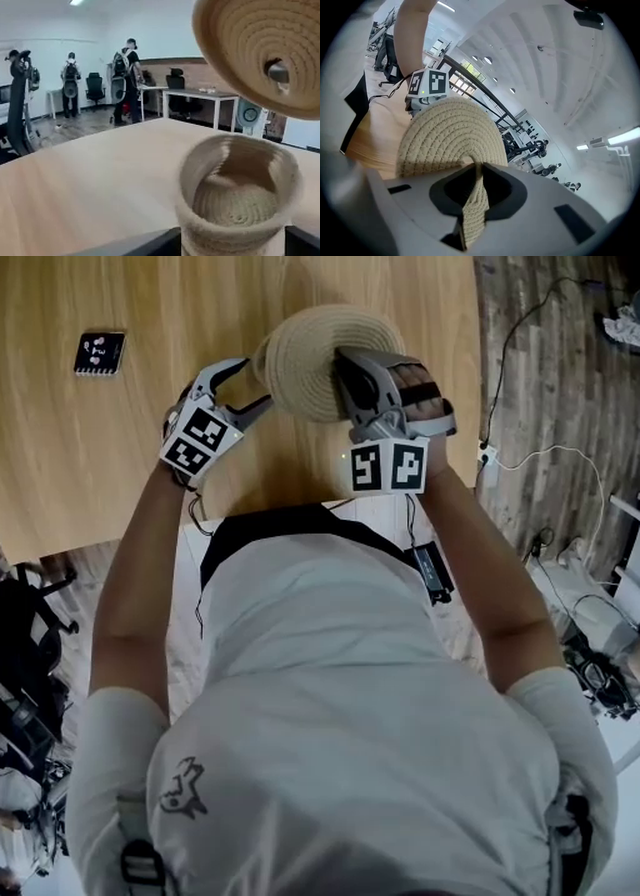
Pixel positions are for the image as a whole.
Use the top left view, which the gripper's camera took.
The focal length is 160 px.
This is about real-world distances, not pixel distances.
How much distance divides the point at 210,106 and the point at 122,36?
10.955 ft

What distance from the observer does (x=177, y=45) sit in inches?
139.69

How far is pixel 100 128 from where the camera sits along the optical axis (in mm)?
3417

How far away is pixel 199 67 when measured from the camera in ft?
10.855

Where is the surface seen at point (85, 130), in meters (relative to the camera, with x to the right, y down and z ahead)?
(-1.437, 0.030, 3.343)

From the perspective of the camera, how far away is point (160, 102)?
4.324 m

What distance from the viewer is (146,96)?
14.952ft

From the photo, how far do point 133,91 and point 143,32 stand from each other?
1.802m

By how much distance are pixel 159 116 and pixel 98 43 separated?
3.173m

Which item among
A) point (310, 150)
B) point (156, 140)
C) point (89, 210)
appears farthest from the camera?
point (310, 150)

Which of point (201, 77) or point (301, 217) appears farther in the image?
point (201, 77)

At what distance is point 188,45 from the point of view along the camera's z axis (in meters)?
3.360

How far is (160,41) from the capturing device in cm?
384.3

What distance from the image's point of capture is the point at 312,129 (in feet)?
6.155

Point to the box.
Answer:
(240, 206)

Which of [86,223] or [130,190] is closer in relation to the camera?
[86,223]

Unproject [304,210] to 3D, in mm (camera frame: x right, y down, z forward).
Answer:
(199, 120, 154)

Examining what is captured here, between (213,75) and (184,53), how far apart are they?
0.820m
